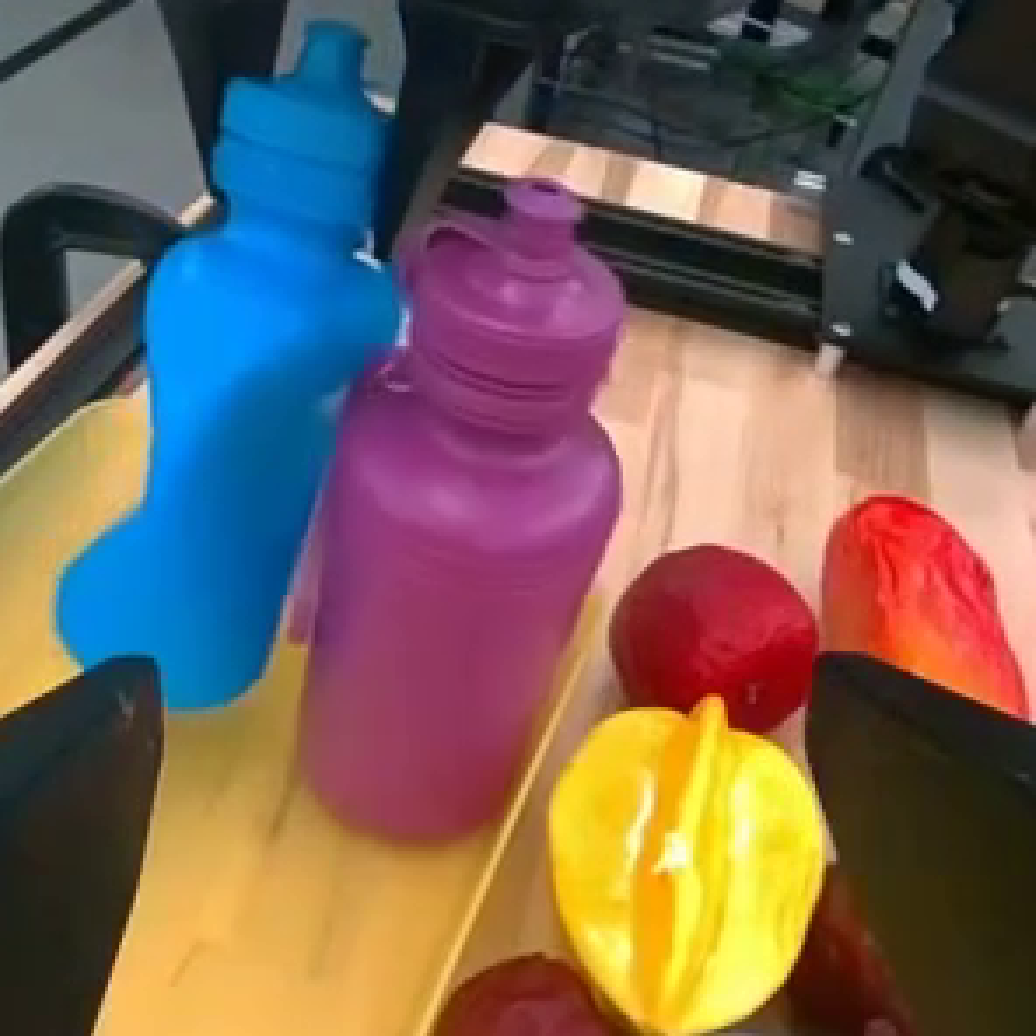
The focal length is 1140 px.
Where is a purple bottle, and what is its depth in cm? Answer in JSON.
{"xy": [474, 491], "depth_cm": 26.6}
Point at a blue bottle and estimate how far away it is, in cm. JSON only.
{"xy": [271, 309], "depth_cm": 27.0}
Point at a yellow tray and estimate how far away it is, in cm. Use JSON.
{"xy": [302, 918], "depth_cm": 32.4}
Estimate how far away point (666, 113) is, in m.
2.499
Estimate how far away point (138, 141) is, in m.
2.523
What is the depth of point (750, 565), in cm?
37.5
